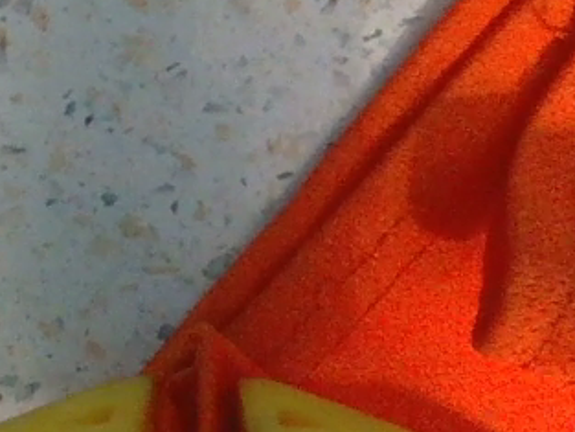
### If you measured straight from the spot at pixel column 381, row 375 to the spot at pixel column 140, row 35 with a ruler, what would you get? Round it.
0.06 m

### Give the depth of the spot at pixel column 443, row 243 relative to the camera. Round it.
0.10 m

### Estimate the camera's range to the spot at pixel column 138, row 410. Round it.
0.08 m

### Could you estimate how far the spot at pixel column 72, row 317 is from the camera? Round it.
0.10 m

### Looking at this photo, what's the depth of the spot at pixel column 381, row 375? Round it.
0.10 m

